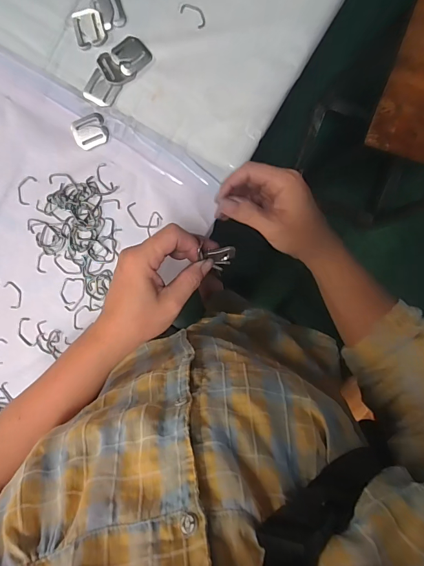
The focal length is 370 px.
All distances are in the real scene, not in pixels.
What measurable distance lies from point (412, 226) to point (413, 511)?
1326 mm

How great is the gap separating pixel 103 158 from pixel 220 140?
14.0cm

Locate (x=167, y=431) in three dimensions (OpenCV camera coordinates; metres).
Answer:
(-0.030, 0.098, 0.236)

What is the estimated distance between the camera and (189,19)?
16.87 inches

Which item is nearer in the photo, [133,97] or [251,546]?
[251,546]

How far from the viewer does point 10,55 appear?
1.374 ft

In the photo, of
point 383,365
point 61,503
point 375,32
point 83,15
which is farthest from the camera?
point 375,32

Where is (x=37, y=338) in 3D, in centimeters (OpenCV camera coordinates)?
(-21.8, 7.0, 44.0)

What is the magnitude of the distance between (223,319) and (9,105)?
379 mm

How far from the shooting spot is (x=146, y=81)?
429mm

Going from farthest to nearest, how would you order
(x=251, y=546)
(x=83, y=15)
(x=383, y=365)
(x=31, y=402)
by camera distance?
(x=83, y=15) → (x=383, y=365) → (x=31, y=402) → (x=251, y=546)

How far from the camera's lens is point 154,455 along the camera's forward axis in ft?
0.736

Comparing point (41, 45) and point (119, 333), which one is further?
point (41, 45)

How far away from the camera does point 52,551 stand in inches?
7.35

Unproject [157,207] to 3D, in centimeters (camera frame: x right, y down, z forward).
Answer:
(-6.7, -9.0, 43.9)

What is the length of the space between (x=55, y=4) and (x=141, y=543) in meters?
0.530

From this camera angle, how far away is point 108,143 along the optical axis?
0.431 metres

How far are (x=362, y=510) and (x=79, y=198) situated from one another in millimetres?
402

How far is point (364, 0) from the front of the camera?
101.0 cm

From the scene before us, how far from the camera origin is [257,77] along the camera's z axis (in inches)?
17.16

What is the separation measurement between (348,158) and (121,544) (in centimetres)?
109.2

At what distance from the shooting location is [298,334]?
481 millimetres

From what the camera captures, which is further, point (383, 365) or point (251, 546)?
point (383, 365)
